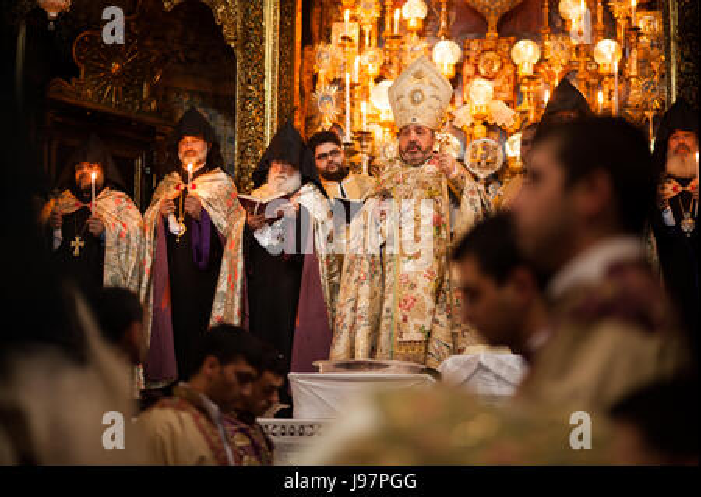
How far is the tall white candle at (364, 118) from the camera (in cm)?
927.3
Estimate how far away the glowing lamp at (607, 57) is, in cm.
892.2
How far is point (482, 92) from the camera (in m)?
9.109
